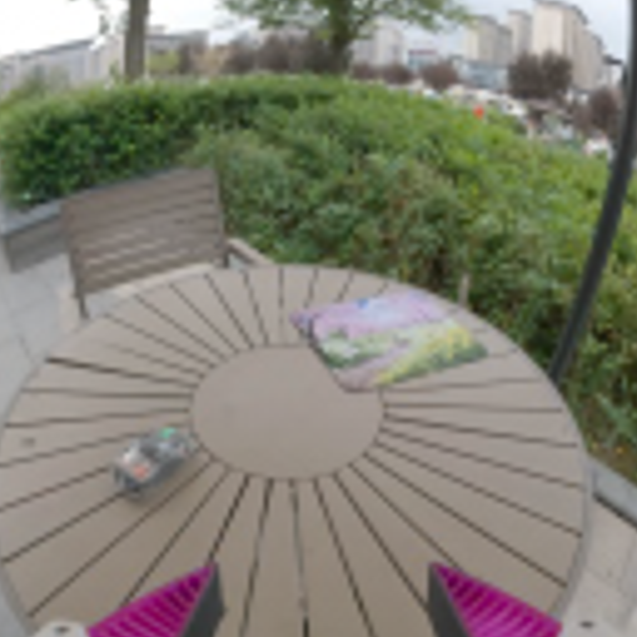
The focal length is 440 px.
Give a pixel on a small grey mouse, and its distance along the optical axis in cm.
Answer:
(156, 465), 42.9 cm

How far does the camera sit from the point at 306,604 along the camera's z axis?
32.8cm

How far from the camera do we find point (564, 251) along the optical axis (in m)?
1.58

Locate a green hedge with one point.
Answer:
[520,201]

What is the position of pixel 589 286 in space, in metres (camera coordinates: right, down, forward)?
(0.660, -0.111, 0.923)

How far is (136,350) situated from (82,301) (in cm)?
65.4

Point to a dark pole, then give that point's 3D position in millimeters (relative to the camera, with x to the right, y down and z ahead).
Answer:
(624,176), at (667, -361, 754)

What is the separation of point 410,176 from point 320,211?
0.61m

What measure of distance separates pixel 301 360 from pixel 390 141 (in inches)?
102.75

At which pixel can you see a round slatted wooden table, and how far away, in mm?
[296,525], 405 mm

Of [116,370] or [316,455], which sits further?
[116,370]

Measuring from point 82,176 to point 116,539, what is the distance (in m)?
3.53

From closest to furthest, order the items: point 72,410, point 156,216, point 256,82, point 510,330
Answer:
point 72,410 < point 156,216 < point 510,330 < point 256,82

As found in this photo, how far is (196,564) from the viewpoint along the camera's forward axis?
13.87 inches

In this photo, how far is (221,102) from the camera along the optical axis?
3.63 meters

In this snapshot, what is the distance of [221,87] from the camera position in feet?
11.82

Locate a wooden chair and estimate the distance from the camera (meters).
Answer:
[146,226], 1.210 meters

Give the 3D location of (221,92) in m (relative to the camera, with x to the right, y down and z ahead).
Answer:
(-0.889, -2.164, 3.596)

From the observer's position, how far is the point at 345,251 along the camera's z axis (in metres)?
2.48

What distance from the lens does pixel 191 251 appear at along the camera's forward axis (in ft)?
4.24

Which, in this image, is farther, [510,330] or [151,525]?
[510,330]

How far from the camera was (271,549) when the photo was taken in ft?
1.23
